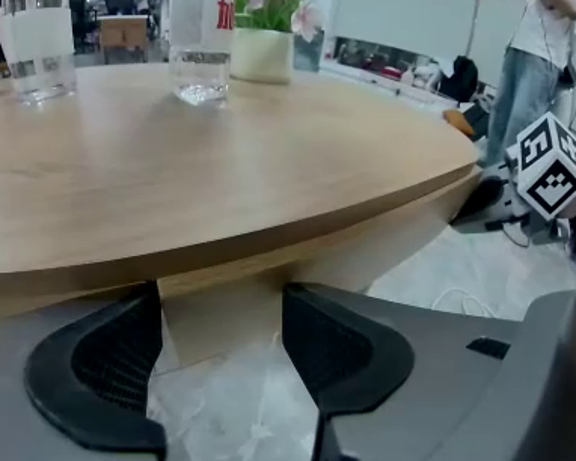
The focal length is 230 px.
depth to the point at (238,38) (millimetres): 244
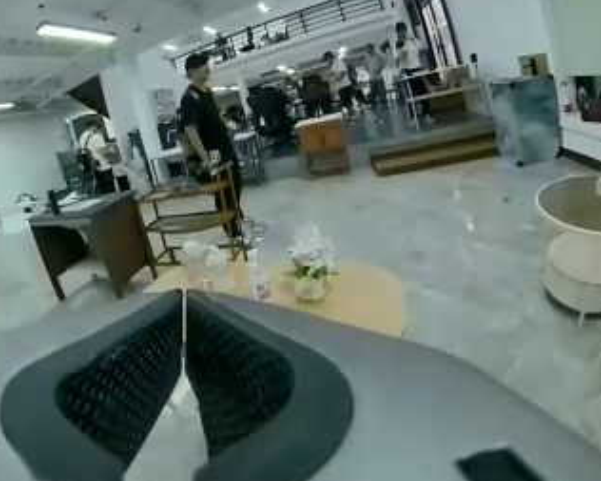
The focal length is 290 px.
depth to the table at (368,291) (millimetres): 1020
